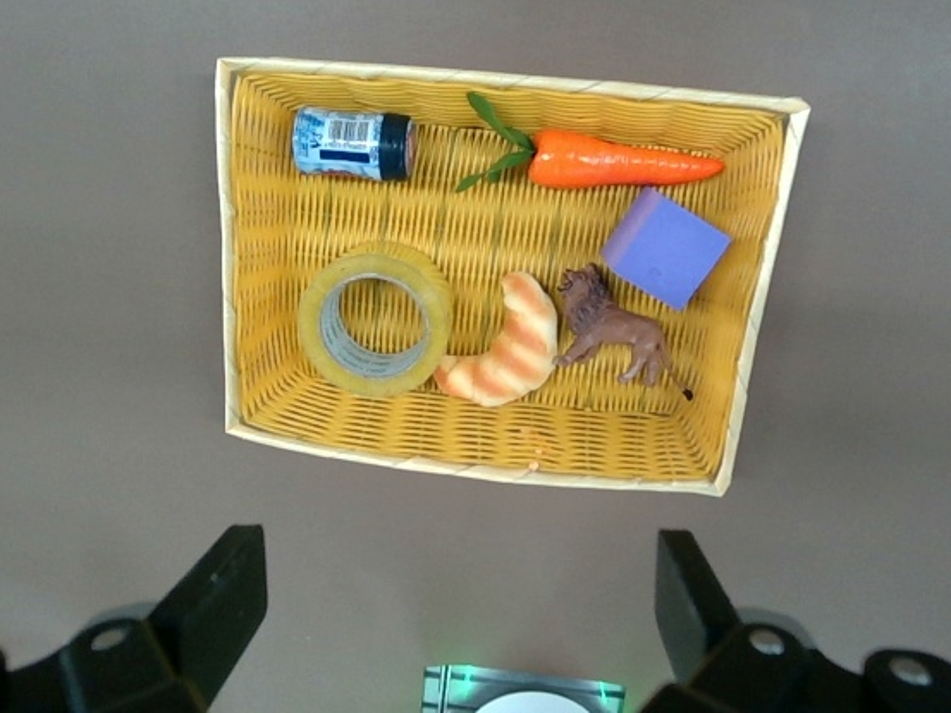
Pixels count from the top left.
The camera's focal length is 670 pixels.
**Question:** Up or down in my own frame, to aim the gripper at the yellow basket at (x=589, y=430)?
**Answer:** It's down in the gripper's frame.

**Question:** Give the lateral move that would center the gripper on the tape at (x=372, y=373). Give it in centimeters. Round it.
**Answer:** Probably 9 centimeters left.

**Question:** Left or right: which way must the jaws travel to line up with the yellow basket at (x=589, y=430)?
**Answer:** It's right for the yellow basket at (x=589, y=430).

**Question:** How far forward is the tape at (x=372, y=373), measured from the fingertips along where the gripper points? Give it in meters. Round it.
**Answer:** Looks like 0.34 meters.

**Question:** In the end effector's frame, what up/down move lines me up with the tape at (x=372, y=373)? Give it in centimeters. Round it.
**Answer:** You'd move 3 centimeters down.

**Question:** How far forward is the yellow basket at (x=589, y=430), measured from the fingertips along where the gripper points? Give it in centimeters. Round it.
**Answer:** I'd say 36 centimeters.

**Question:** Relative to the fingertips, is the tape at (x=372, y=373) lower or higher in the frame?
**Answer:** In the frame, the tape at (x=372, y=373) appears higher than the fingertips.

